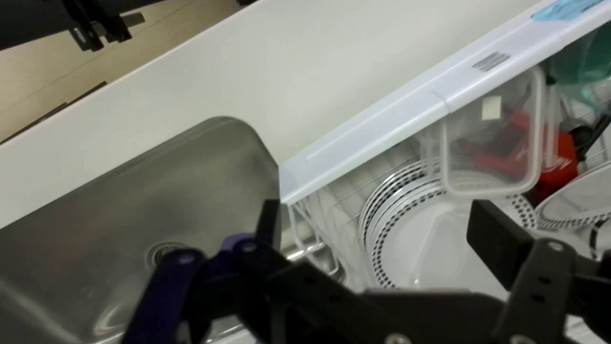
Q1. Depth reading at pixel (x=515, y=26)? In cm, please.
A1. 56.9 centimeters from the camera.

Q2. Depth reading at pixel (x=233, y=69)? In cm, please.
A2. 58.3 centimeters from the camera.

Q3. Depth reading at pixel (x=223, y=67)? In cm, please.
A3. 57.8 centimeters from the camera.

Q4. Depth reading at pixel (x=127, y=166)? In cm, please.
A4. 66.2 centimeters from the camera.

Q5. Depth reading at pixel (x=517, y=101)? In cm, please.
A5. 66.1 centimeters from the camera.

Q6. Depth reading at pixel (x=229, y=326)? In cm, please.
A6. 74.0 centimeters from the camera.

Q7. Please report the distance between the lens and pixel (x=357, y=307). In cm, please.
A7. It's about 8.0 centimeters away.

